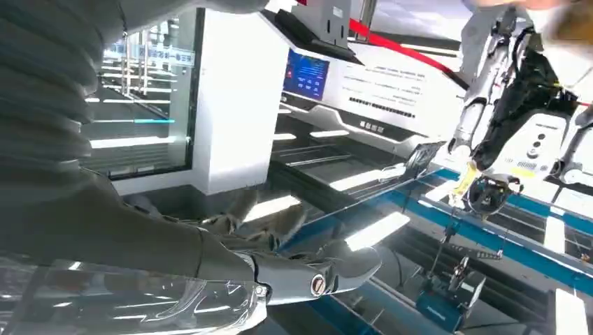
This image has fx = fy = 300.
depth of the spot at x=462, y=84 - 286 cm.
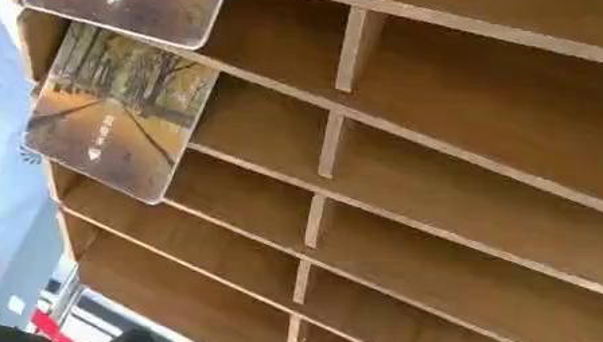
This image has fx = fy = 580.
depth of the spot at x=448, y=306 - 17 cm.
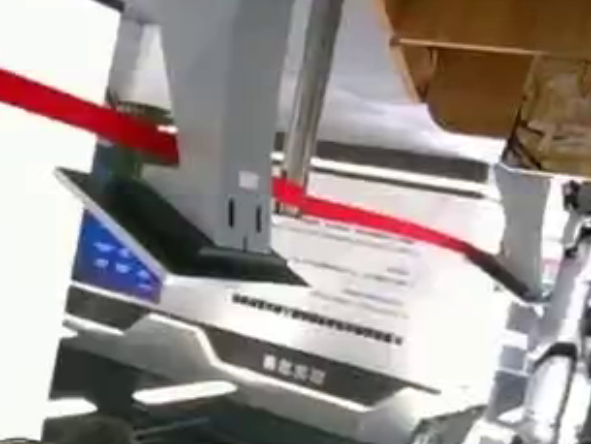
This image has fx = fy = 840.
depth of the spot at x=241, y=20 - 143 cm.
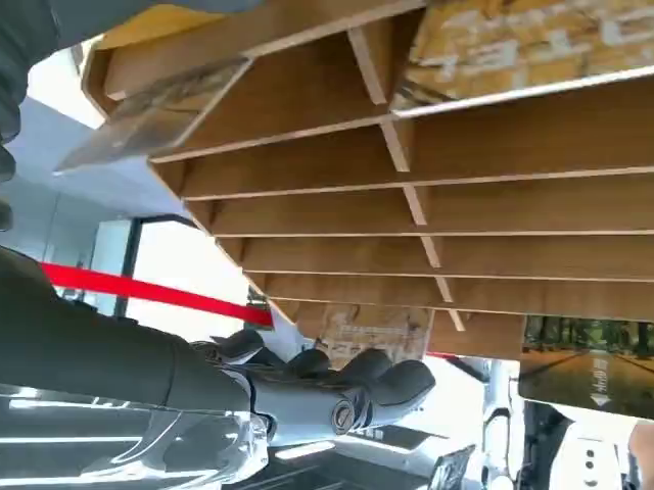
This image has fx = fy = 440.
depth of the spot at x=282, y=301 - 25 cm.
